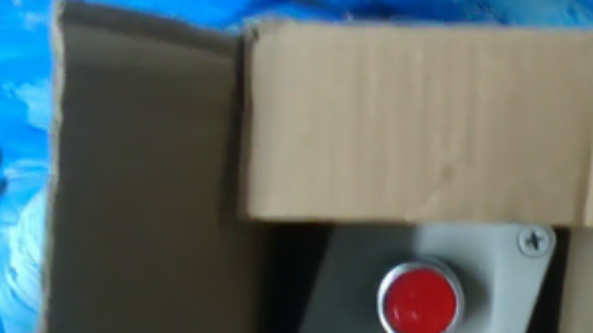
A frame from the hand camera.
Question: I want to know how far the surface at (147, 151) is from the camera. Report lengths in inches. No need to be exact.
Answer: about 9 in

Question: I want to know how far the surface at (30, 324) is from the camera. Report lengths in inches. No need to be exact.
Answer: about 15 in

Question: I want to know how far the surface at (244, 64) is from the camera. Report lengths in inches. No need to be exact.
Answer: about 10 in

Question: I want to know how far the surface at (272, 232) is from the camera. Report lengths in inches. No need to be exact.
Answer: about 12 in

Question: I want to know how far the surface at (254, 115) is from the camera. Report lengths in inches. No need to be exact.
Answer: about 10 in

Question: I want to know how far the surface at (66, 228) is from the camera. Report lengths in inches. No need to be exact.
Answer: about 9 in

